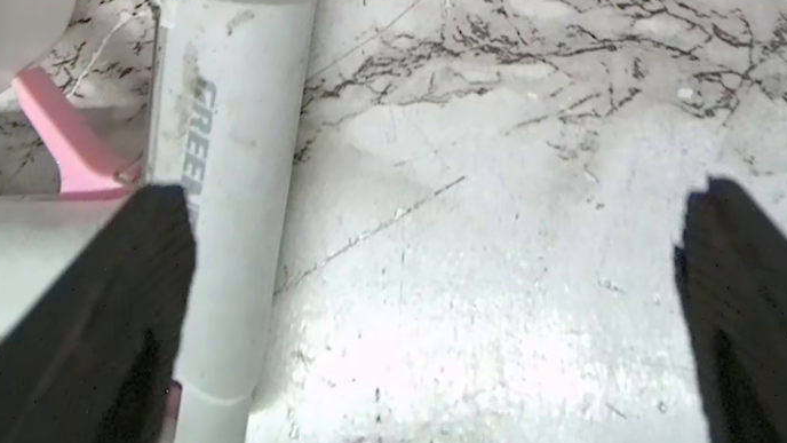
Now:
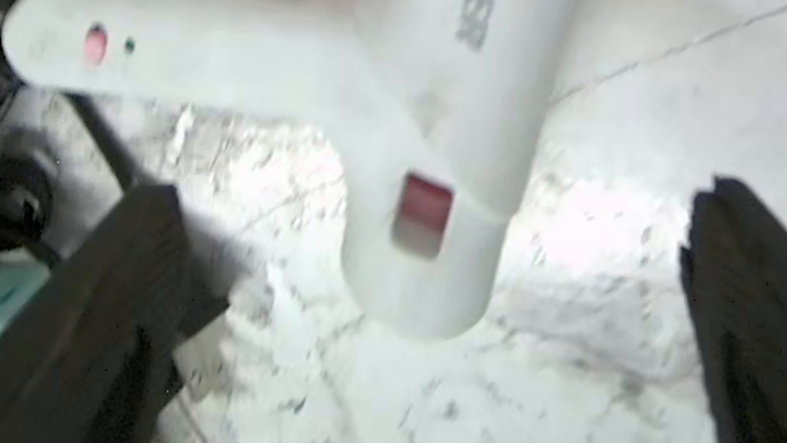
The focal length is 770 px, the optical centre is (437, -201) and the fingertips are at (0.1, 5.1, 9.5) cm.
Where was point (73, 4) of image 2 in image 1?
out of view
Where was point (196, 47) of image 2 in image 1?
out of view
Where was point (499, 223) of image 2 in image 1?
[234, 405]
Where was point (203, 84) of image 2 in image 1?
out of view
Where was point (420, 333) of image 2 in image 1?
out of view
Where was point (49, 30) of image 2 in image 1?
out of view
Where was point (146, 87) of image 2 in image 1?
out of view
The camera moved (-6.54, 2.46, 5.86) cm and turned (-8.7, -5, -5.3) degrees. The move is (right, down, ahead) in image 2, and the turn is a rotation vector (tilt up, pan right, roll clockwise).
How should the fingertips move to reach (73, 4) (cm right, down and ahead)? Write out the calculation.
In image 1: out of view, so can't triangulate
Estimated depth: about 19.6 cm
Right of the camera: about -9.3 cm
Down from the camera: about 4.9 cm
Offset = (right, down, depth) - fingertips = (-9.3, 4.9, 19.6) - (0.1, 5.1, 9.5) = (-9.4, -0.2, 10.1) cm
Between the fingers? no
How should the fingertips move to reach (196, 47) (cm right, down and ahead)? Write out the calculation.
In image 1: out of view, so can't triangulate
Estimated depth: about 18.6 cm
Right of the camera: about -5.8 cm
Down from the camera: about 5.6 cm
Offset = (right, down, depth) - fingertips = (-5.8, 5.6, 18.6) - (0.1, 5.1, 9.5) = (-5.9, 0.5, 9.1) cm
Between the fingers? no
